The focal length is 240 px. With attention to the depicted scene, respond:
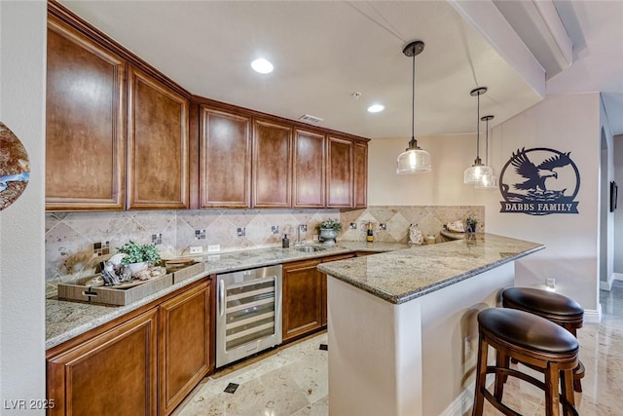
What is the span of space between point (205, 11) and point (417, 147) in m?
1.55

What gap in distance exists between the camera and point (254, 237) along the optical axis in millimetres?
2975

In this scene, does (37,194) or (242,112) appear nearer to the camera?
(37,194)

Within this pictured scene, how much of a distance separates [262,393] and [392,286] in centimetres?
152

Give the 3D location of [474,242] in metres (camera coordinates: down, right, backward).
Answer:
(0.35, 1.68, -2.51)

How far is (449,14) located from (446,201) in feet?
9.13

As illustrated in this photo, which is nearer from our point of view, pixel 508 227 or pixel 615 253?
pixel 508 227

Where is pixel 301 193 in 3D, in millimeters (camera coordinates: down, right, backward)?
(-183, -128, -3047)

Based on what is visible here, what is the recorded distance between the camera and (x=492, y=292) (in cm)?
203

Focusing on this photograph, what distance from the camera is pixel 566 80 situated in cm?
276

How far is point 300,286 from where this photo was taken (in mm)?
2570

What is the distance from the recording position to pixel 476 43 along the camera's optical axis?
1.49 m

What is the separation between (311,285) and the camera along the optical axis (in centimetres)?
266

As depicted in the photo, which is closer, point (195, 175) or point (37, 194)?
point (37, 194)

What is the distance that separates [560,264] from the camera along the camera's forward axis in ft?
10.2

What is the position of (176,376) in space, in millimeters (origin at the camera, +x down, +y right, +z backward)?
(1162, -930, -1680)

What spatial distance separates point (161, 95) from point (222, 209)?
4.02ft

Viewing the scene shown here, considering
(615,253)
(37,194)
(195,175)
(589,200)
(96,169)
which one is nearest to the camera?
(37,194)

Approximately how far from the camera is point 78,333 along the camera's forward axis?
3.46 ft

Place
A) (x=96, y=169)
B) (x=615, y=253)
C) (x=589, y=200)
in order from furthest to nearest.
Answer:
(x=615, y=253)
(x=589, y=200)
(x=96, y=169)

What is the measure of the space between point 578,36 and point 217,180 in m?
3.45

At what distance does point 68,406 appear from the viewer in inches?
40.5

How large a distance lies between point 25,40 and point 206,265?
1711 mm
